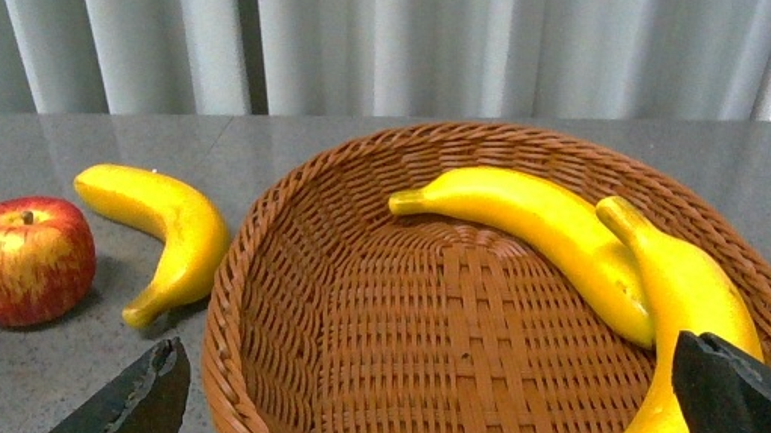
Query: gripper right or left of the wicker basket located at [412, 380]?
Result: left
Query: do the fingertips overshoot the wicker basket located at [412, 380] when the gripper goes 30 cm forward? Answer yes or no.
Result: yes
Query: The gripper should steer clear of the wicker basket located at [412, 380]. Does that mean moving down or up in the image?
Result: up
